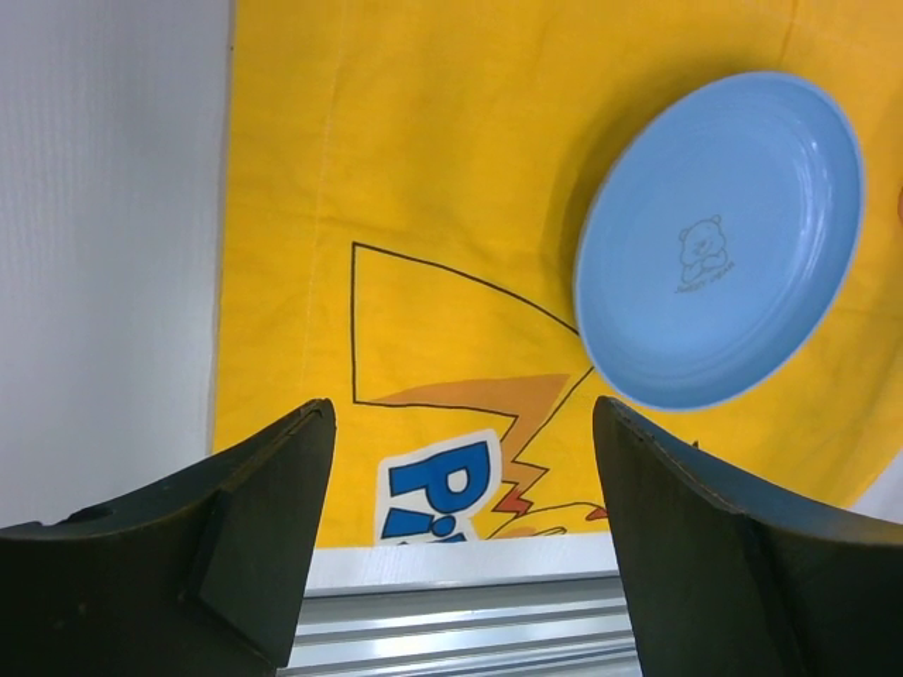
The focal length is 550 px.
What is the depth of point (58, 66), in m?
0.212
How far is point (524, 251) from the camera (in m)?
0.305
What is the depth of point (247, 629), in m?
0.091
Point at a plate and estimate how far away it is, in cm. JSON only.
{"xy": [720, 239], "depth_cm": 34.1}
